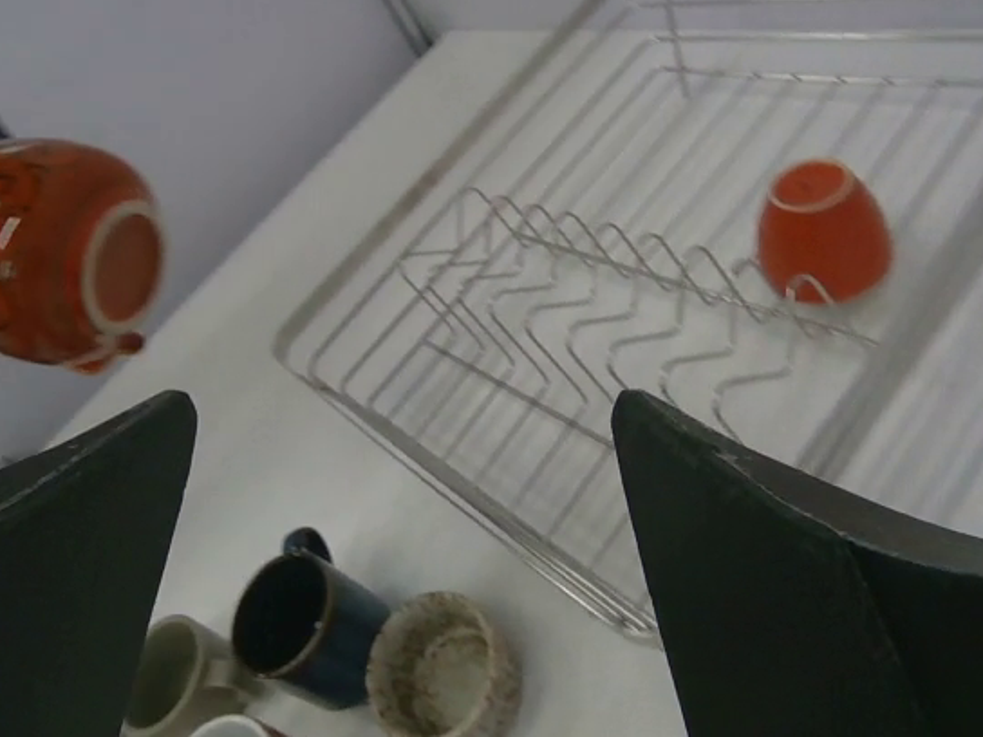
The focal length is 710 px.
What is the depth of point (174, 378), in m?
0.713
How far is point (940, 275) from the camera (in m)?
0.371
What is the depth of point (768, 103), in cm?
52.8
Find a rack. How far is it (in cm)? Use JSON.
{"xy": [562, 266], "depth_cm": 52.9}
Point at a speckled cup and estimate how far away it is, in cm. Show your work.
Position in the image: (443, 678)
Endpoints: (369, 664), (519, 664)
Apparent size = 519 - 369 = 150 px
Real size ≈ 7.6 cm
Distance = focal length · real size / apparent size = 710 · 7.6 / 150 = 36.0 cm
